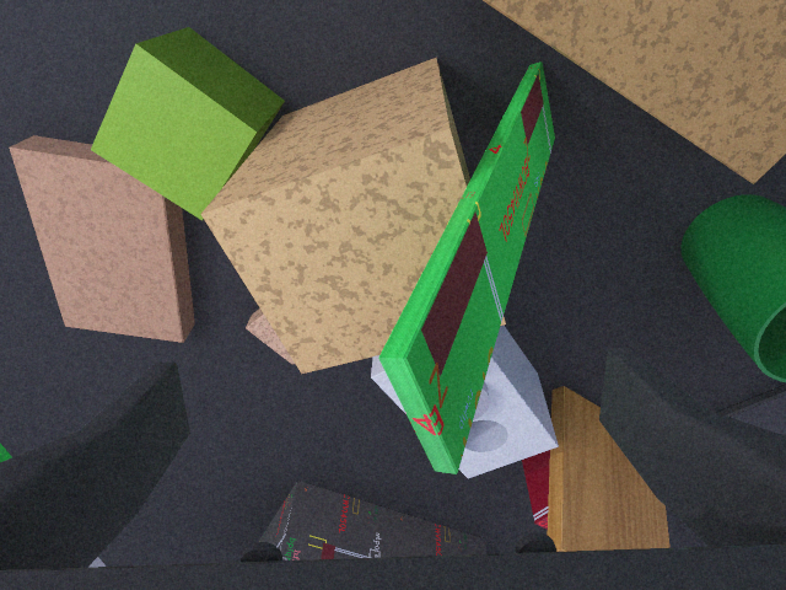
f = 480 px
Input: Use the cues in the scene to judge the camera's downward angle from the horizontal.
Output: Around 55 degrees
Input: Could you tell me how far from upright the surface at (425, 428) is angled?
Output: Around 71 degrees
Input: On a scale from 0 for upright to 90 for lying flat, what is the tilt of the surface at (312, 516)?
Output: Around 0 degrees
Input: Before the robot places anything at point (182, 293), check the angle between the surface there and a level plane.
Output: Around 88 degrees
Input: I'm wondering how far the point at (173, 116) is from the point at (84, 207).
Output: Around 11 cm
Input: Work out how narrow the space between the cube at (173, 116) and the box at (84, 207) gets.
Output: Around 1 cm
